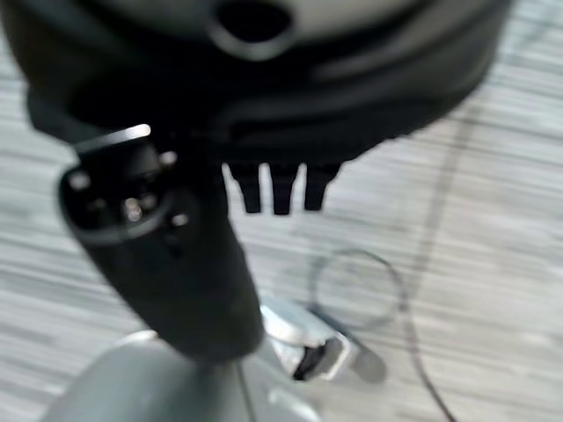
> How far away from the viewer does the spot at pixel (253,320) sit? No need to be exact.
11 cm
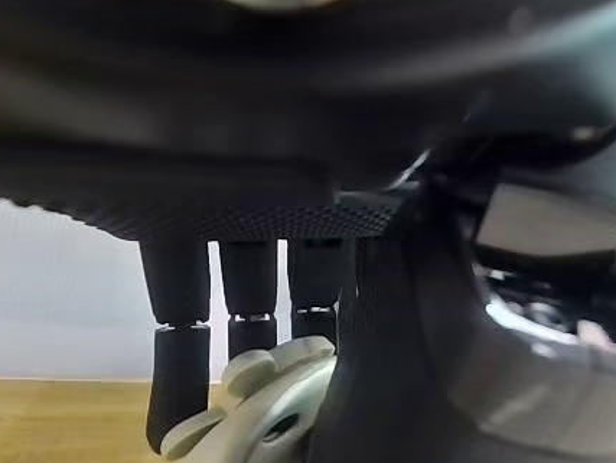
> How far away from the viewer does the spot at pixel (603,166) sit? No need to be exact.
6 cm
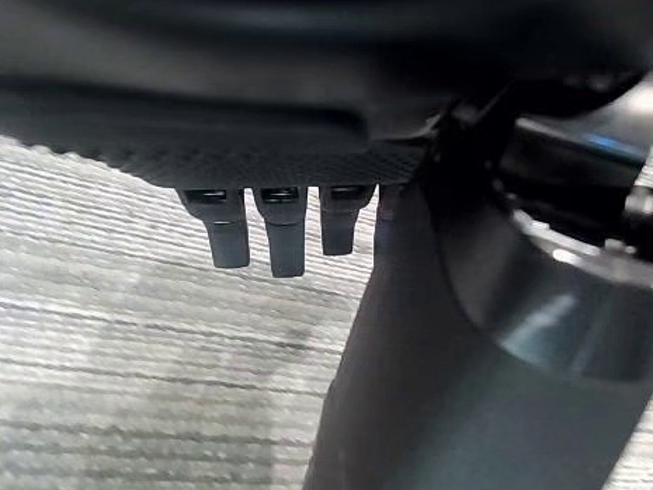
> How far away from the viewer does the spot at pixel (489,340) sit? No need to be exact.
6 cm
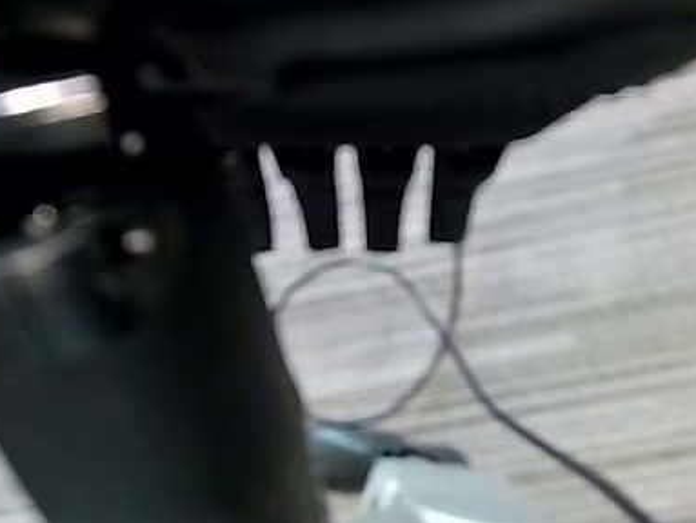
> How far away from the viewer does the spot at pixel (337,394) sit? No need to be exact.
59 cm
